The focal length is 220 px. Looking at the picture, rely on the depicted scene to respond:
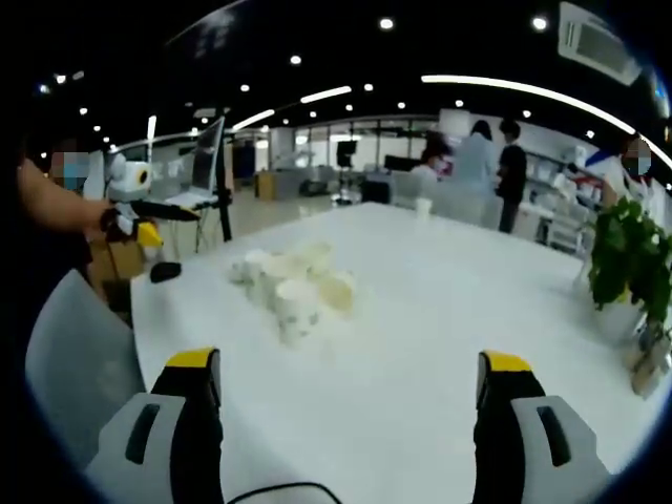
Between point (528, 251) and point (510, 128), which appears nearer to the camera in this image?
point (528, 251)

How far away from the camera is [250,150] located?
5.505 metres

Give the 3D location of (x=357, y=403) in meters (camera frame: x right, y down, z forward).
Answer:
(0.011, 0.141, 0.180)

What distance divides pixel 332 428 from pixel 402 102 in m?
5.923

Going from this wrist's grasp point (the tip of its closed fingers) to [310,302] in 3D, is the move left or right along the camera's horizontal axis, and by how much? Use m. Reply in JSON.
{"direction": "left", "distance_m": 0.054}

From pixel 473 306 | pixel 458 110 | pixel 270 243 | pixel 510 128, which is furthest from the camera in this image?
pixel 458 110

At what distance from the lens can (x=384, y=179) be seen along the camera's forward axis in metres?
4.716

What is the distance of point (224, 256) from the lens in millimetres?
469

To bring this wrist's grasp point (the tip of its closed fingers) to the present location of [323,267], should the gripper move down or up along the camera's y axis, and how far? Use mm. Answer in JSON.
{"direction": "up", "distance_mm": 37}

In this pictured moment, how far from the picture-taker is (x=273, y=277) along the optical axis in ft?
1.019

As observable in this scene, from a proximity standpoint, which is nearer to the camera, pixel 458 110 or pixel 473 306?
pixel 473 306

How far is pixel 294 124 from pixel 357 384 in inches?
267.55

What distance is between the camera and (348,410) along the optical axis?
0.173 m

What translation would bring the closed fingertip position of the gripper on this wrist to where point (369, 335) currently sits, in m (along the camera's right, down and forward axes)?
(0.018, 0.046, 0.144)

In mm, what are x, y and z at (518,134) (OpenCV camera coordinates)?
(1811, -1273, 1553)

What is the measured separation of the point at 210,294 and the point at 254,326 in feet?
0.410

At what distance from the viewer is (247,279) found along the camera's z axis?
36.1 cm

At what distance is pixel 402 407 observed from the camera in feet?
0.568

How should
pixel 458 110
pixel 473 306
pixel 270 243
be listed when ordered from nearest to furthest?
pixel 473 306, pixel 270 243, pixel 458 110

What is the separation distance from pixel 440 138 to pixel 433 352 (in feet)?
10.411

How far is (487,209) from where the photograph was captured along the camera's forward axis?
941 mm

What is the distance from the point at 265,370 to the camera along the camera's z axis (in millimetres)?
209

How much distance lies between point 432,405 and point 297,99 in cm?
591.0

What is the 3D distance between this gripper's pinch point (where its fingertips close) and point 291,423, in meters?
0.115

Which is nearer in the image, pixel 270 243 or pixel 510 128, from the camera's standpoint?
pixel 270 243

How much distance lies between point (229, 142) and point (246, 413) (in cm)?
692.3

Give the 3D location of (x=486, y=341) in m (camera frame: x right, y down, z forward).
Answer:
(0.194, 0.118, 0.246)
